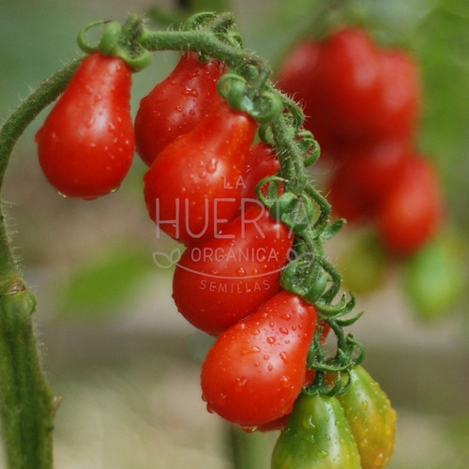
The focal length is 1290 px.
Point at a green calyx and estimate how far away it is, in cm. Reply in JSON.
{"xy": [118, 42], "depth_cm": 39.0}
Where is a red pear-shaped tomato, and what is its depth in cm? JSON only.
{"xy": [90, 131], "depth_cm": 38.1}
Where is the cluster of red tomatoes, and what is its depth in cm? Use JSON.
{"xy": [219, 252], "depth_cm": 40.7}
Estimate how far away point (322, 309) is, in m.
0.42
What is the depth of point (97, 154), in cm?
38.3
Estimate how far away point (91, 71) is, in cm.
38.7
